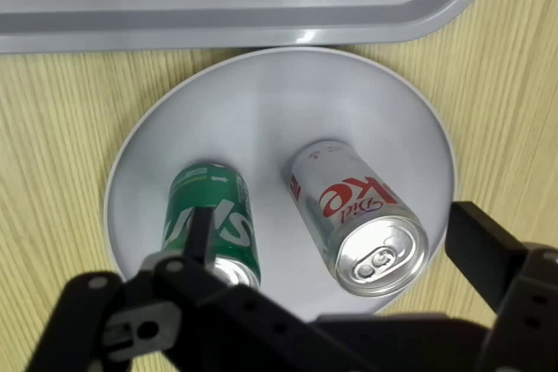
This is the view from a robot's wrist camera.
In a selfie-style mirrored version of this photo, is the silver Diet Coke can seen at column 366, row 228 on the left side? Return JSON.
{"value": "yes"}
If this photo were placed immediately to the left of another photo, would the silver Diet Coke can seen at column 366, row 228 be closer to the join than to this photo's outer edge? Return JSON.
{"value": "yes"}
